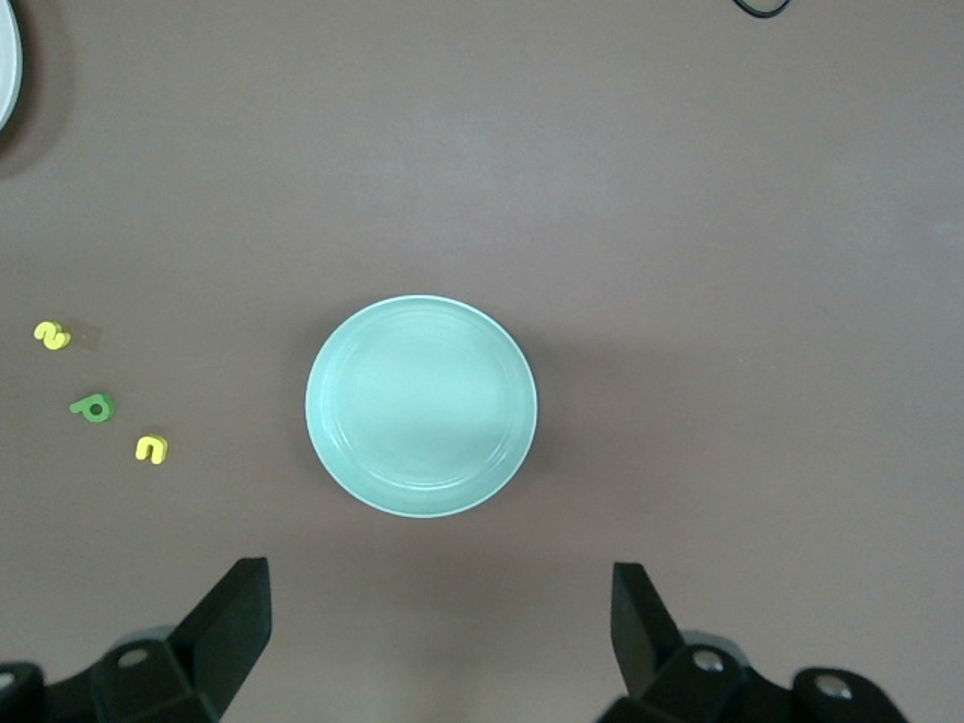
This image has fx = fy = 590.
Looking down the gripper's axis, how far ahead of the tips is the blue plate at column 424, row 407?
The blue plate at column 424, row 407 is 36.0 centimeters ahead.
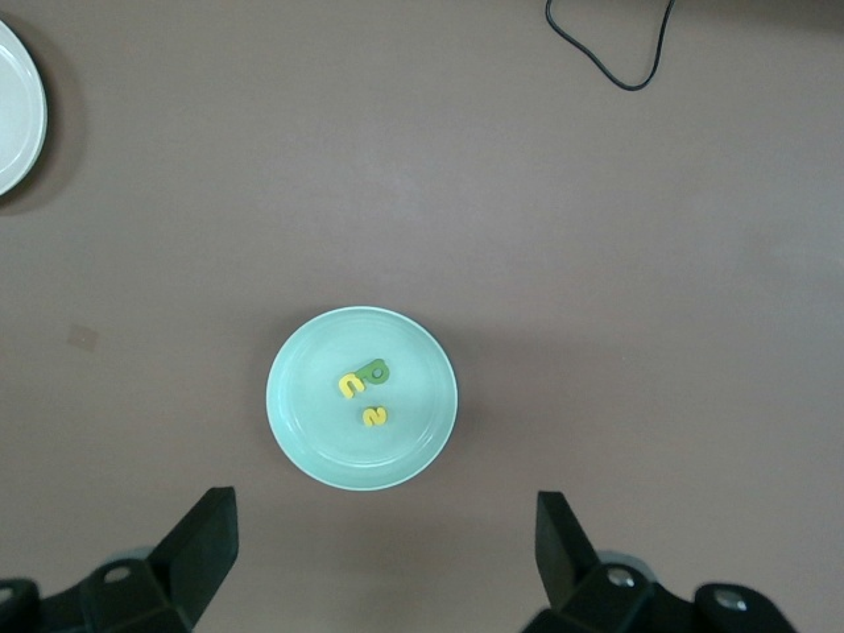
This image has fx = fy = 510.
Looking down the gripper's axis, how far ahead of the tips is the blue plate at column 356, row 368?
The blue plate at column 356, row 368 is 38.6 centimeters ahead.
